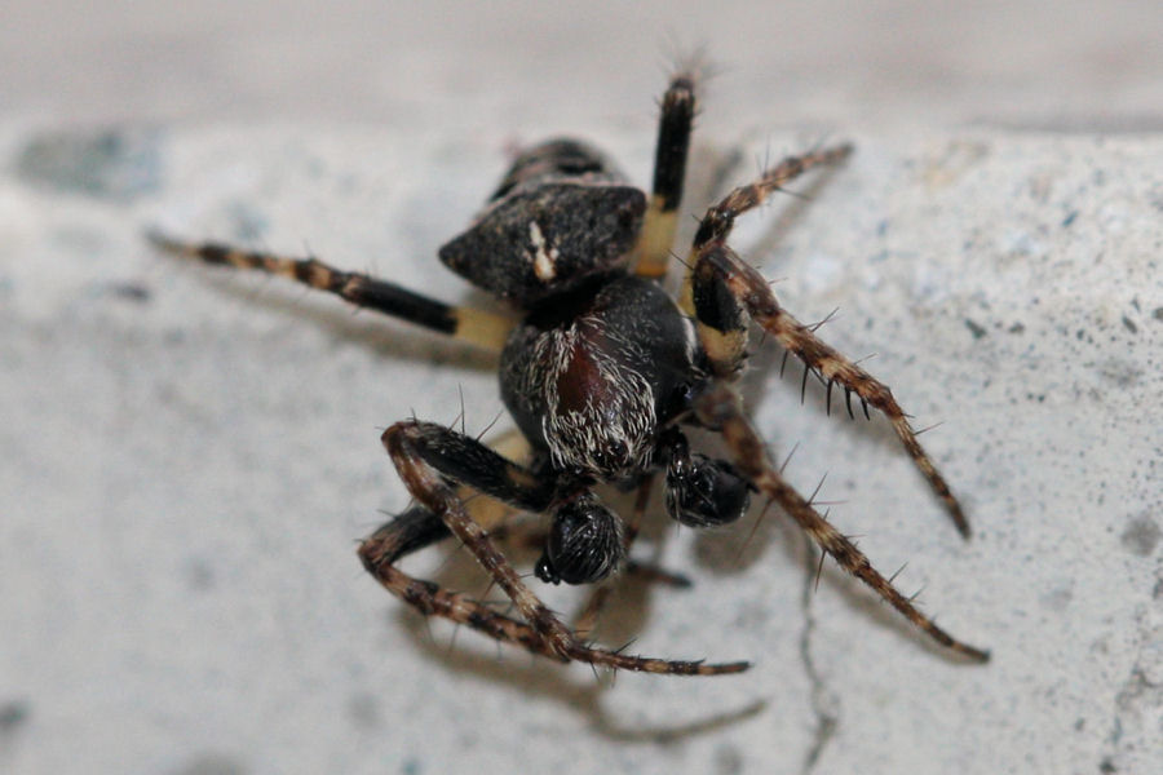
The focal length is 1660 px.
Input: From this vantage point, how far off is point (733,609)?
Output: 0.9 inches from the camera.
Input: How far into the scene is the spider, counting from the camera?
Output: 0.9 inches from the camera.
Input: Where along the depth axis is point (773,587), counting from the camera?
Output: Looks like 0.9 inches.
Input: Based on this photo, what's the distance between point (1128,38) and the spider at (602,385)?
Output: Looks like 0.5 inches.
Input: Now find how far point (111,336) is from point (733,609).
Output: That's roughly 0.4 inches.
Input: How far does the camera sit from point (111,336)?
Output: Its depth is about 1.1 inches.
